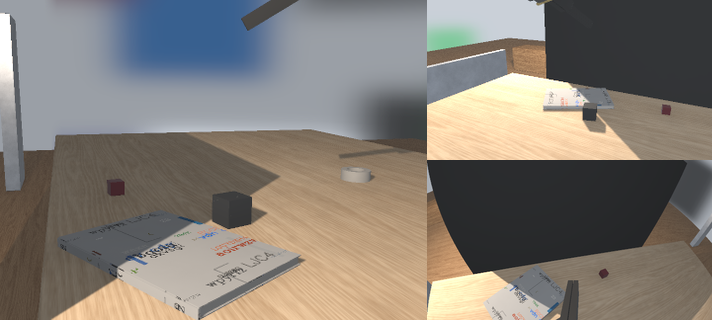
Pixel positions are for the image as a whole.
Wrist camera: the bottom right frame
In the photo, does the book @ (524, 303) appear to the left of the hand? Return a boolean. True
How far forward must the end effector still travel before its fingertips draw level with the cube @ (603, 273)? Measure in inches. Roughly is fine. 11 in
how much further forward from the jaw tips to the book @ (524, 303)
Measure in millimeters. 158 mm
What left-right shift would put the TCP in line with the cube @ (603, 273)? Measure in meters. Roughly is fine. Right by 0.08 m
